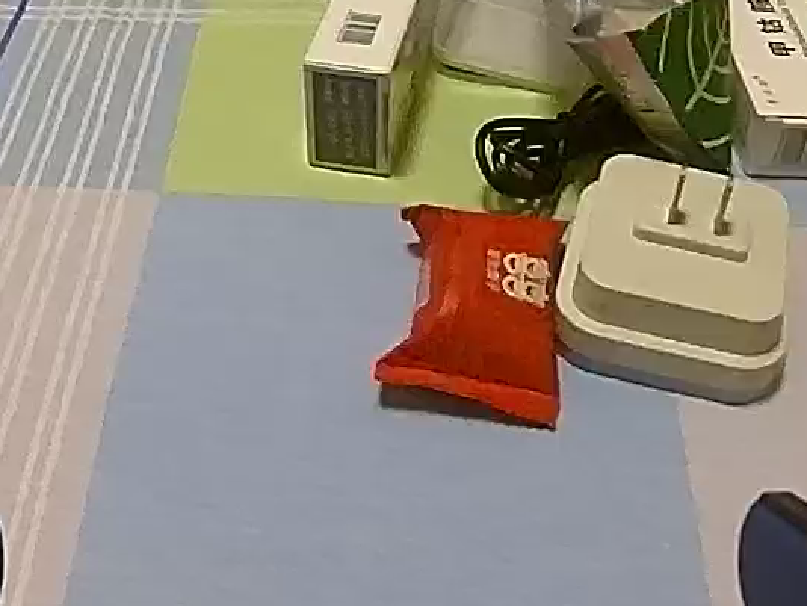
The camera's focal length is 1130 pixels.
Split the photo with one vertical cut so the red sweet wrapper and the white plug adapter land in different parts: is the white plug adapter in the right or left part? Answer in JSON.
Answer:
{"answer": "right"}
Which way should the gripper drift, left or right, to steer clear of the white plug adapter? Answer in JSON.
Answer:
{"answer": "left"}
